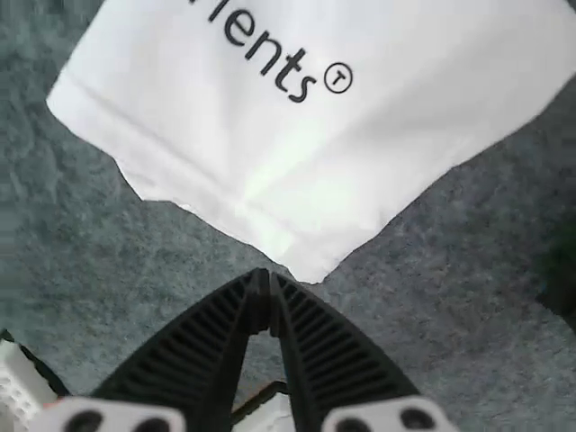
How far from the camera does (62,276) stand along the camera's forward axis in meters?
0.234

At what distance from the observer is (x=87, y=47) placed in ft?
0.573

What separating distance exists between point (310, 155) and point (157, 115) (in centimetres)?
7.2

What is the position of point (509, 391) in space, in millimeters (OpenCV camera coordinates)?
(142, 117, 272)

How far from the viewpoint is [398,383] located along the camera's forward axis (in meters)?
0.085

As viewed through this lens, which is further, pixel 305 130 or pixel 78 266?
pixel 78 266

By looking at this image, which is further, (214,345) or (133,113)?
(133,113)

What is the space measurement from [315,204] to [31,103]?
0.142 meters

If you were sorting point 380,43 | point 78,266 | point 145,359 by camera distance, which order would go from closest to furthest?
point 145,359 < point 380,43 < point 78,266

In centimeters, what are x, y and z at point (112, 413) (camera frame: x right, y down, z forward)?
(-3.2, 3.4, 7.0)

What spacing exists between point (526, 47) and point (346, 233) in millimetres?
114

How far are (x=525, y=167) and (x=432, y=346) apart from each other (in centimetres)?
12.2

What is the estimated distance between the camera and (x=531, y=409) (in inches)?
11.00

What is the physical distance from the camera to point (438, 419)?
0.073 m

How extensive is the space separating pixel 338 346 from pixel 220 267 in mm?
143

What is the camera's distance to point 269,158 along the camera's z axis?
0.194 meters

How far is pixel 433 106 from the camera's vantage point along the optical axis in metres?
0.182

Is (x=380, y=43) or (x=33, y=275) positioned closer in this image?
(x=380, y=43)

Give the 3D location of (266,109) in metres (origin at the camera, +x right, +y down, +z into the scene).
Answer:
(-0.014, -0.049, 0.184)

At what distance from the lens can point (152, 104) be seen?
0.184m

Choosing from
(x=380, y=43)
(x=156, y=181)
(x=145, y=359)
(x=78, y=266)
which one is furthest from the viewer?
(x=78, y=266)

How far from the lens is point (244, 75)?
0.178 meters
